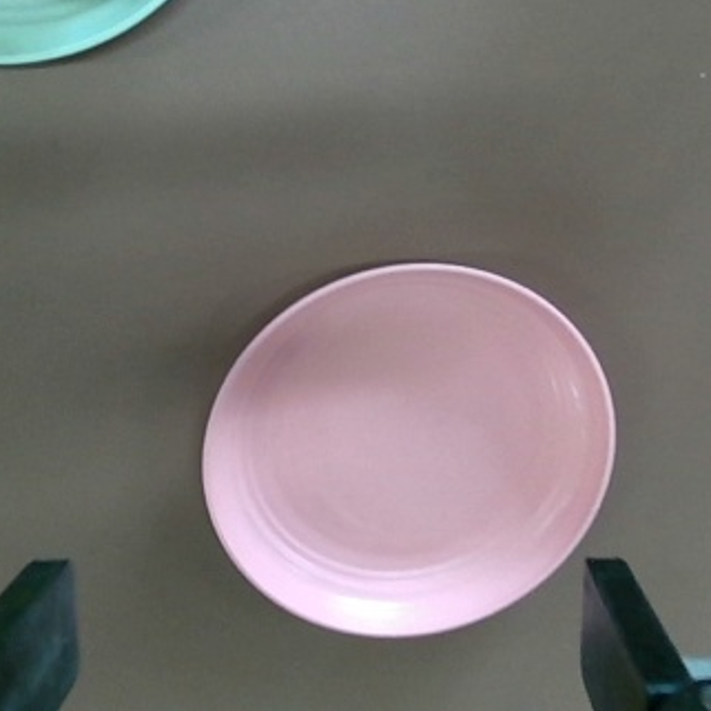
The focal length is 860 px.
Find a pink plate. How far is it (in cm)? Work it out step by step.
Pixel: (410, 452)
Edges: (204, 449), (612, 449)
Size in pixels = 612 - 204 = 408 px
True size ≈ 19.7 cm
Depth = focal length · true size / size in pixels = 860 · 19.7 / 408 = 41.5 cm
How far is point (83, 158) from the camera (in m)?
0.371
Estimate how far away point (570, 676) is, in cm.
48.7
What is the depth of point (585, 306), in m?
0.424
